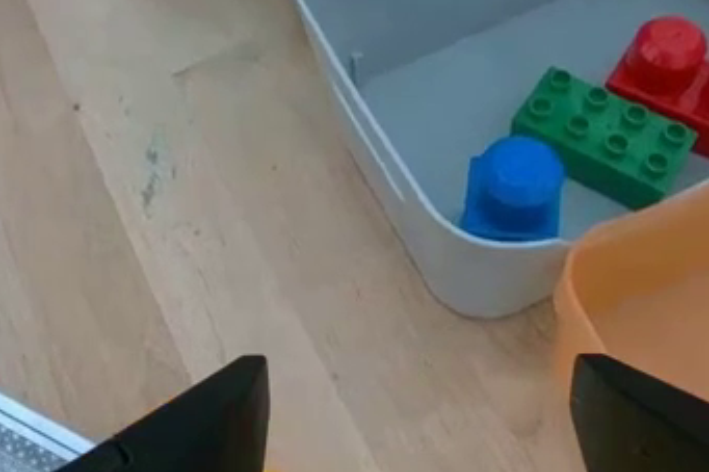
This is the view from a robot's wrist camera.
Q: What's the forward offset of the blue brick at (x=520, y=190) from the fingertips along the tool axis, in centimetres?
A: 11 centimetres
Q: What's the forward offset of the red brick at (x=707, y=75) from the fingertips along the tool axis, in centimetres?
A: 18 centimetres
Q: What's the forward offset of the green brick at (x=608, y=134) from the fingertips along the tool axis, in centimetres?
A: 16 centimetres
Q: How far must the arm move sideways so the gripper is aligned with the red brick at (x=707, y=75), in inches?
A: Right by 5 inches
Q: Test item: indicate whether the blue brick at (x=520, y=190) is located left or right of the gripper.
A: Right
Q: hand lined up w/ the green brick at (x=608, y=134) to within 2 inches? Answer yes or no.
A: No
